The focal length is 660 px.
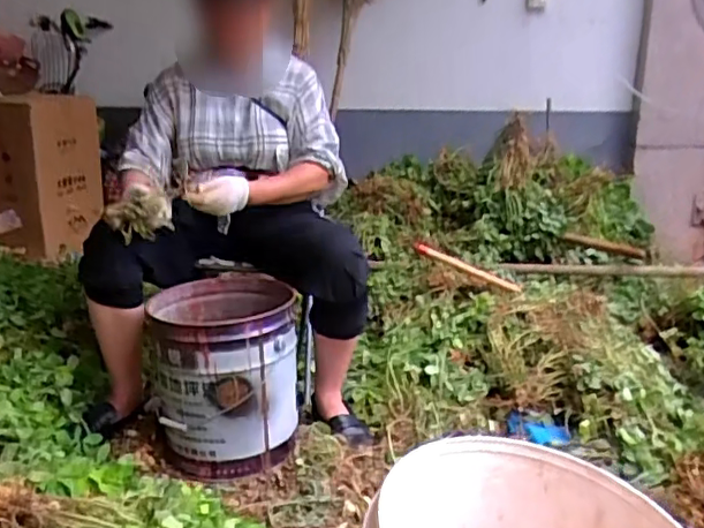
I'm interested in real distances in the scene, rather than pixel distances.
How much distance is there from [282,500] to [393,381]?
1.614 feet

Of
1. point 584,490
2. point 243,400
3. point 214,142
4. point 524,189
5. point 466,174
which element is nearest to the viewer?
point 584,490

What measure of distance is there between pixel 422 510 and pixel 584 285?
145.6 centimetres

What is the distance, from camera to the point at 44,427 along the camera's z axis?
3.873 ft

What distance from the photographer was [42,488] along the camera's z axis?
3.393ft

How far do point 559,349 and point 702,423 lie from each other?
18.43 inches

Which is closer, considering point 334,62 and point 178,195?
point 178,195

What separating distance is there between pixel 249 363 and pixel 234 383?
4.4 centimetres

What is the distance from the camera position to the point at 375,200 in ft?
8.123

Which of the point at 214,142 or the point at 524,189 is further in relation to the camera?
the point at 524,189

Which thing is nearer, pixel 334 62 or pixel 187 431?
pixel 187 431

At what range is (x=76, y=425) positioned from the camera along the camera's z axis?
1.247m

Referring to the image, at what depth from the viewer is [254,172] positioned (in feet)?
4.875

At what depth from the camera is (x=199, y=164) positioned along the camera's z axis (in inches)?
60.18

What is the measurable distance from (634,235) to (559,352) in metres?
0.872

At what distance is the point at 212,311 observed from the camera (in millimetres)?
1432

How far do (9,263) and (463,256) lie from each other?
1.359 metres

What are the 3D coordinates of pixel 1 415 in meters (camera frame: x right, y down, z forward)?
(-0.629, 0.272, 1.186)

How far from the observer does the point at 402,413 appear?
148.3 cm

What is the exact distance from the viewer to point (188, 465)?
126.0cm

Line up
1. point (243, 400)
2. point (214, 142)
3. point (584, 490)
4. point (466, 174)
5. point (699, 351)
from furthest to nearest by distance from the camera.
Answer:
point (466, 174)
point (699, 351)
point (214, 142)
point (243, 400)
point (584, 490)

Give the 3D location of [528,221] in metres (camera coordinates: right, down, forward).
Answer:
(0.584, -0.139, 2.186)

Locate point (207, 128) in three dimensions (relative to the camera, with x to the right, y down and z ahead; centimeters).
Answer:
(-34.3, -32.2, 157.3)
